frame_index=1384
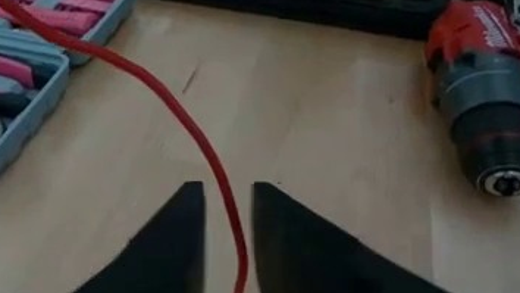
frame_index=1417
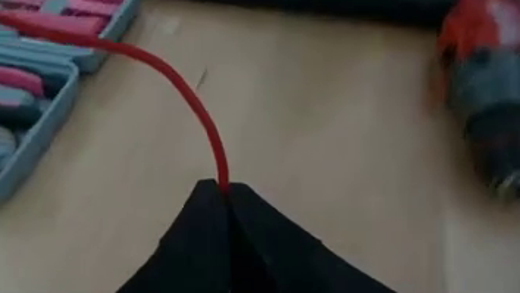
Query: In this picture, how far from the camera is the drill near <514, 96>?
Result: Roughly 0.298m from the viewpoint.
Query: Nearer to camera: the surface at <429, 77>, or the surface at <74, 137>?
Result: The surface at <74, 137> sits closer.
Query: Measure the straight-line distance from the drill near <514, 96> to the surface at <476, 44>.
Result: That's roughly 0.046m.
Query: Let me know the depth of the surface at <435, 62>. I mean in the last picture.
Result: The surface at <435, 62> sits about 0.392m away.
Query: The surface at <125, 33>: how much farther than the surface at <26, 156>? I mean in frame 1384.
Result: The surface at <125, 33> is farther by 0.110m.
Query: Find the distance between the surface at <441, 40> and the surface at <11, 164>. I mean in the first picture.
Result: Somewhere around 0.304m.
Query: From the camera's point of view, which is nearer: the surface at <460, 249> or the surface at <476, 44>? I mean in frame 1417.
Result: Should be the surface at <460, 249>.
